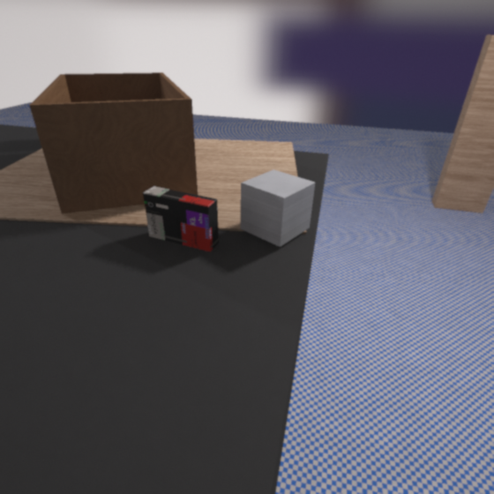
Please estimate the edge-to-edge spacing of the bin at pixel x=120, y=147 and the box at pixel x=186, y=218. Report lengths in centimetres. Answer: 6.6 centimeters
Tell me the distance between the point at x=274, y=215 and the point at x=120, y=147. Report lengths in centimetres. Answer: 20.0 centimeters
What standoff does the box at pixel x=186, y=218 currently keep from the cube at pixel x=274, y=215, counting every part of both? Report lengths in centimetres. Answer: 3.5 centimeters
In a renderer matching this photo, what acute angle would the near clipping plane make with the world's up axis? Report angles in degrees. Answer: 32 degrees
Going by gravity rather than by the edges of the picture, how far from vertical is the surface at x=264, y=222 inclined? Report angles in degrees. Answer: 0 degrees
